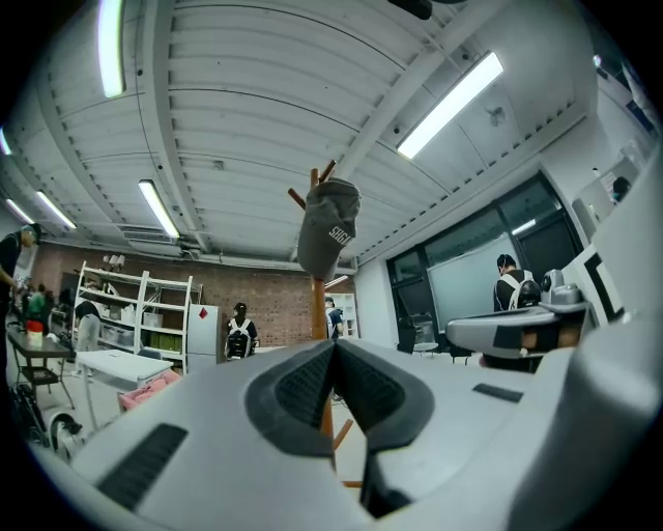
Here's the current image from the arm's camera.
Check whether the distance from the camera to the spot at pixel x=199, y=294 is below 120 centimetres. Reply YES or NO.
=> NO
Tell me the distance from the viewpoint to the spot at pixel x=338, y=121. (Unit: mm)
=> Approximately 1056 millimetres.
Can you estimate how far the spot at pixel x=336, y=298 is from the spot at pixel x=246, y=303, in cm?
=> Best guess: 192.4 centimetres.
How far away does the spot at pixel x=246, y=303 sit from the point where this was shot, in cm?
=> The depth is 275.9 centimetres.
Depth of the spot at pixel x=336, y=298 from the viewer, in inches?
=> Around 138.2 inches.
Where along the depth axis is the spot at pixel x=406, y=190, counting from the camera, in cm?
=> Roughly 185.1 centimetres from the viewpoint.
